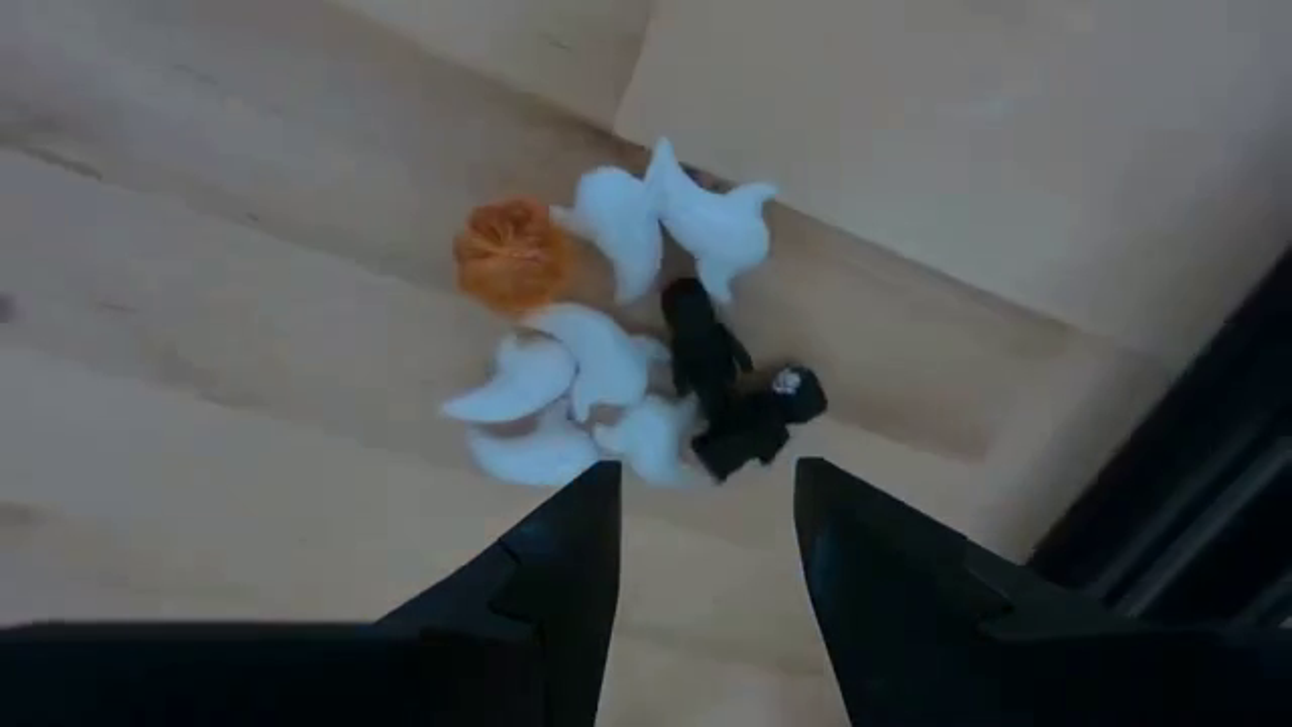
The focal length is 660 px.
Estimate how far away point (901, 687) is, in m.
0.071
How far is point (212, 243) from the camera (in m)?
0.129
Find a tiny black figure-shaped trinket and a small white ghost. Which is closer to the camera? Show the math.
Tiny black figure-shaped trinket: pixel (747, 435), depth ≈ 15.1 cm
Small white ghost: pixel (715, 223), depth ≈ 12.8 cm
Compare the depths: 12.8 < 15.1
Answer: small white ghost
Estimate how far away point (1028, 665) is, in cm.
5.2
